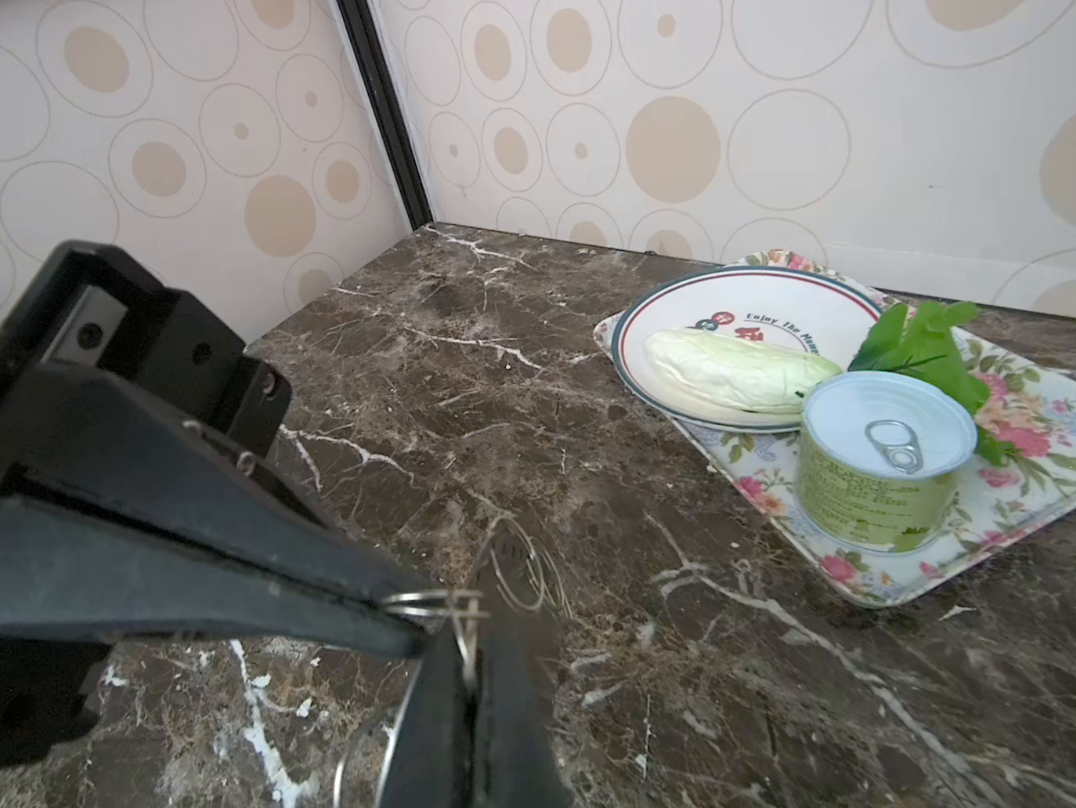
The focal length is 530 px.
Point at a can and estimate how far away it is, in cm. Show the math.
Position in the image: (886, 433)
Edge pixels: (838, 538), (912, 378)
Size in pixels = √((912 - 838)² + (538 - 378)²) = 176 px
Physical size ≈ 9.3 cm
Depth = focal length · physical size / size in pixels = 530 · 9.3 / 176 = 28.0 cm
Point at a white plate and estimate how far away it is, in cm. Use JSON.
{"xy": [792, 309], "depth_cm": 44.3}
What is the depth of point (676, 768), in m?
0.247
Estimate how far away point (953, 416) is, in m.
0.273
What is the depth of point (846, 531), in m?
0.293
